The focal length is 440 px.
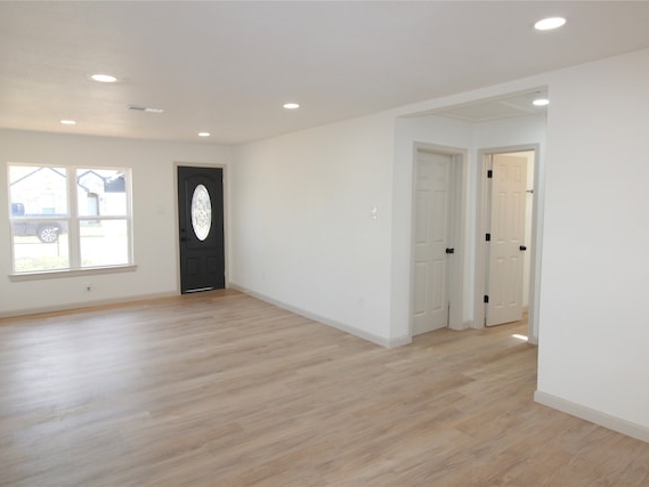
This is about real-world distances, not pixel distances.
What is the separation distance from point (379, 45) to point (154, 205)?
17.6 feet

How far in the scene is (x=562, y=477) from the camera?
2.48 meters

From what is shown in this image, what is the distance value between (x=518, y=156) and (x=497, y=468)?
13.5 ft

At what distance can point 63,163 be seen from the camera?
6.28 meters

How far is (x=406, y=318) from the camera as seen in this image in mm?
4813

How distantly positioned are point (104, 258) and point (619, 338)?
21.6 feet

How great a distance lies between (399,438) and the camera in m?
2.90

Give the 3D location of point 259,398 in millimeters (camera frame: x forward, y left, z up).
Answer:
(3511, 516, -1234)

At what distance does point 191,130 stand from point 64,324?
2950mm

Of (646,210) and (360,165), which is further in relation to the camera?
(360,165)

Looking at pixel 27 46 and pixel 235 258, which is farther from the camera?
pixel 235 258

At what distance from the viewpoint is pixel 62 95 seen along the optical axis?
12.9 ft

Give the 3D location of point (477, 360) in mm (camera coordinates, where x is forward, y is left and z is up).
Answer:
(4319, -1513, -1162)

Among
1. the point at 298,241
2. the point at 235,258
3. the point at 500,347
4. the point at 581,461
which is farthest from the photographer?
the point at 235,258

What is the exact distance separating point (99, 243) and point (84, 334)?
1957 millimetres

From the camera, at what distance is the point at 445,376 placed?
154 inches

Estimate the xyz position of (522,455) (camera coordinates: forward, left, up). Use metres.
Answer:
(2.70, -1.23, -1.31)

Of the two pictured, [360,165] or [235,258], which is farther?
[235,258]

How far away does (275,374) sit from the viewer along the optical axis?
3988 millimetres

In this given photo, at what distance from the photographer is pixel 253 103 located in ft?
13.8

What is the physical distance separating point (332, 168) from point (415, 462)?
11.6 ft

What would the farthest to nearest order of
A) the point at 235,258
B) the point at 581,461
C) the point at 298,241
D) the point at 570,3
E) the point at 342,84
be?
the point at 235,258, the point at 298,241, the point at 342,84, the point at 581,461, the point at 570,3

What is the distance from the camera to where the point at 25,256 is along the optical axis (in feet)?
20.3
